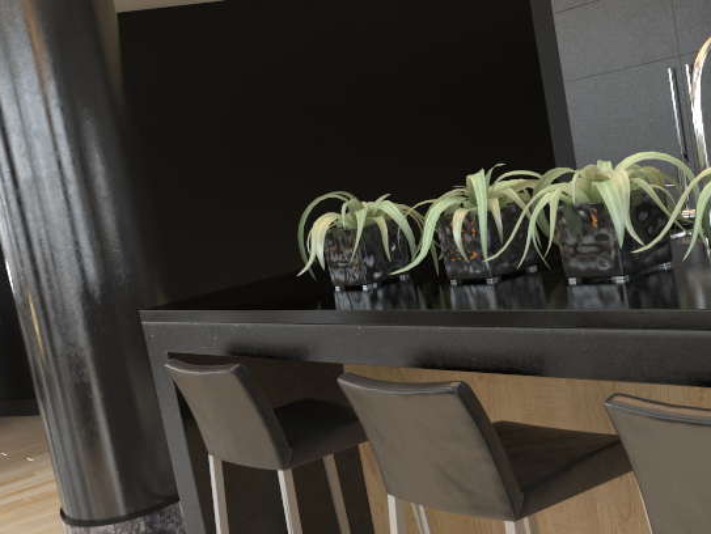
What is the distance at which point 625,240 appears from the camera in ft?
7.13

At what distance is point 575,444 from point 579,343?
1.47 feet

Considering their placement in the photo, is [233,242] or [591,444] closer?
[591,444]

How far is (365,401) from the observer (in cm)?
228

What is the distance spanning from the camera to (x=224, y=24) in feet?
29.7

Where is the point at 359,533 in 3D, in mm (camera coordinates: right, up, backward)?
(13, -834, -3586)

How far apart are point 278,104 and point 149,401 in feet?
17.3

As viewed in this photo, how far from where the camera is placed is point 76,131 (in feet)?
13.8

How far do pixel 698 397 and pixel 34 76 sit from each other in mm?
2649

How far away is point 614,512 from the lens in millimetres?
2780

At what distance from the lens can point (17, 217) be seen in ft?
13.7

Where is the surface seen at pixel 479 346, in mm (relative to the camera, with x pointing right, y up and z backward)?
(227, -147, -2153)

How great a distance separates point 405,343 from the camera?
233 centimetres

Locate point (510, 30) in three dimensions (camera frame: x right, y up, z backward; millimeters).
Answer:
(1372, 2113, -10780)

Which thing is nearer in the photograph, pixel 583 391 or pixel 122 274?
pixel 583 391

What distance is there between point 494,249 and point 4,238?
7.83 feet

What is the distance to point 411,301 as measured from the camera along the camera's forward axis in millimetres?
2412

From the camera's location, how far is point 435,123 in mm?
10248

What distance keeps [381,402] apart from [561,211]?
19.5 inches

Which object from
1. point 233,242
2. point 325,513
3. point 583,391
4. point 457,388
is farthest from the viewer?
point 233,242

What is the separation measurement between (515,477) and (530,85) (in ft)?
29.9

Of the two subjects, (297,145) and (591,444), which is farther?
(297,145)

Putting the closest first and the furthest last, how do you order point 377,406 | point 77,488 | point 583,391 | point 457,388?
point 457,388 → point 377,406 → point 583,391 → point 77,488
